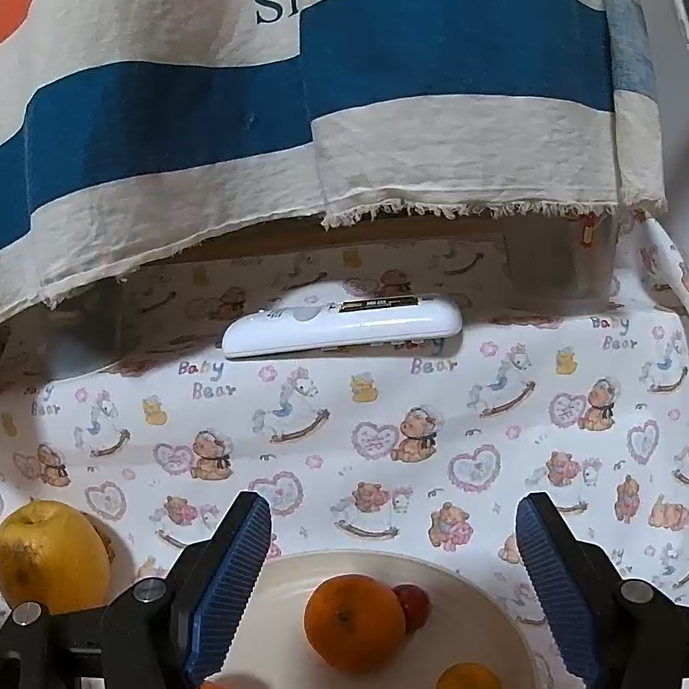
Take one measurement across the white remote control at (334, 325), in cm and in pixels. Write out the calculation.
Real size ≈ 13.9 cm
Endpoints: (223, 336), (459, 313)
Apparent size = sqrt((459 - 223)^2 + (336 - 313)^2) = 237 px
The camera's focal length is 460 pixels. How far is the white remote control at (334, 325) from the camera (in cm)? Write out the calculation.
Depth = focal length * real size / apparent size = 460 * 13.9 / 237 = 27.0 cm
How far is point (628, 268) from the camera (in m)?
0.339
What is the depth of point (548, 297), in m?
0.296
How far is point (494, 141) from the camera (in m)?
0.178
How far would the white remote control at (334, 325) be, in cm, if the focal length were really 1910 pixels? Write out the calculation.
Depth = focal length * real size / apparent size = 1910 * 13.9 / 237 = 112.0 cm
